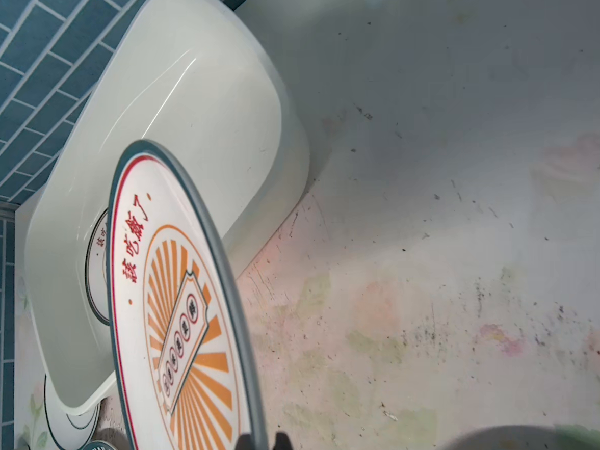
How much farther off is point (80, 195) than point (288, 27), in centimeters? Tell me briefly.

Looks like 10.0 cm.

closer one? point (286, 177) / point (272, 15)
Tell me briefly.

Point (286, 177).

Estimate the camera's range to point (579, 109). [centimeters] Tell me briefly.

Roughly 27.9 cm from the viewpoint.

